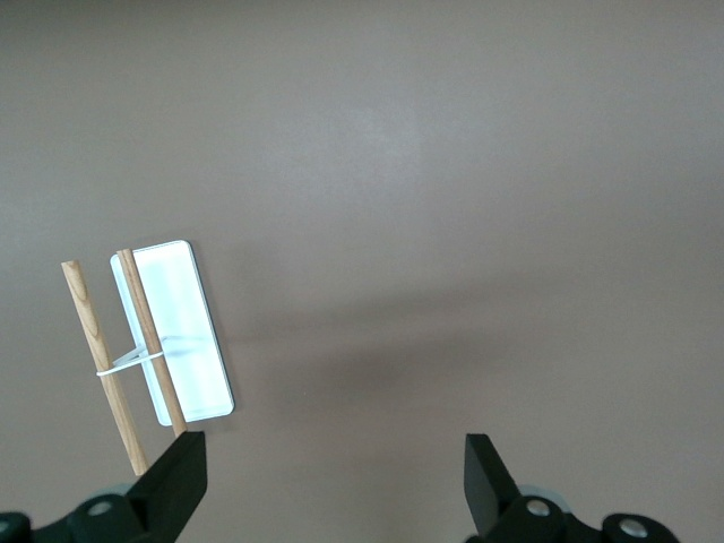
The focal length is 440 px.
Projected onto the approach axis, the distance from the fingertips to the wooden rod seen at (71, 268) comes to 27.5 cm.
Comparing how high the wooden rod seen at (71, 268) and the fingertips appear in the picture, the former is higher.
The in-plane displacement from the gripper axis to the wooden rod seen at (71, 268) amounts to 28.4 cm to the left and 4.6 cm up.
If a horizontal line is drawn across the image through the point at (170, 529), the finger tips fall above it.
